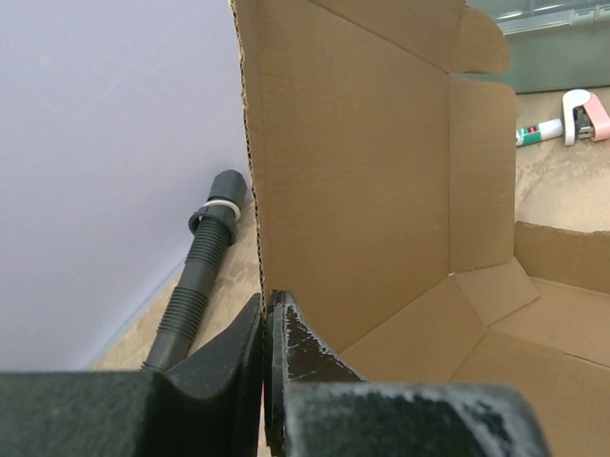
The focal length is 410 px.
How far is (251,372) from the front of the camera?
0.082 m

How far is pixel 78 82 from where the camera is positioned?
1.550ft

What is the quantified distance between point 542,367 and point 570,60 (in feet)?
1.118

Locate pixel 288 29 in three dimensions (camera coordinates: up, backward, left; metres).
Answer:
(0.084, -0.172, 0.007)

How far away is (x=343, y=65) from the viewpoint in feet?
0.670

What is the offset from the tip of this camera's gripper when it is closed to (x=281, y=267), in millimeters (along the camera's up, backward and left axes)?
(8, -34, -1)

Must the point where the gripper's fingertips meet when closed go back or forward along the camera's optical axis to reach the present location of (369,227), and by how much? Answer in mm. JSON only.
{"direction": "forward", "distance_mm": 94}

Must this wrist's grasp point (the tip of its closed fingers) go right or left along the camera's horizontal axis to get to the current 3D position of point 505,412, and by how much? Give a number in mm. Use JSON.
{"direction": "right", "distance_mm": 28}

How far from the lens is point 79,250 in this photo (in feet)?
1.763

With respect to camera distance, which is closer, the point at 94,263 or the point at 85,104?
the point at 85,104

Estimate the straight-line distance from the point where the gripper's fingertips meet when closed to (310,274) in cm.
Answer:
5.6

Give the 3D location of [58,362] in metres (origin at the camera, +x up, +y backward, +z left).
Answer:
(-0.191, -0.568, 0.351)

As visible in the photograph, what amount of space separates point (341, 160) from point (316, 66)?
4.8cm

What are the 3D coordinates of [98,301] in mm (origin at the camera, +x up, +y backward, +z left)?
(-104, -577, 296)

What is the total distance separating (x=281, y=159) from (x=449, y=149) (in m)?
0.194

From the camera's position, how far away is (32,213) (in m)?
0.488

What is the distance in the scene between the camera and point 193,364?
86 millimetres

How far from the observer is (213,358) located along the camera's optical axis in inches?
3.52

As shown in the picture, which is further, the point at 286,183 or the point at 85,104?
the point at 85,104

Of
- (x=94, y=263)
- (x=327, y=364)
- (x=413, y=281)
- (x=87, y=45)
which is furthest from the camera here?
(x=94, y=263)

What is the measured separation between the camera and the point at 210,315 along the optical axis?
1.734 feet

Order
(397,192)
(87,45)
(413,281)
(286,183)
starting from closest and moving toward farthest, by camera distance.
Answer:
(286,183) < (397,192) < (413,281) < (87,45)

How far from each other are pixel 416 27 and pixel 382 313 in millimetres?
180

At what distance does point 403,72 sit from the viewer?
25.0 centimetres

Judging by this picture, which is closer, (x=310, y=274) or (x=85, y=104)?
(x=310, y=274)

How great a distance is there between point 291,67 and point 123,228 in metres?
0.467

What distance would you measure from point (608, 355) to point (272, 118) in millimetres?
322
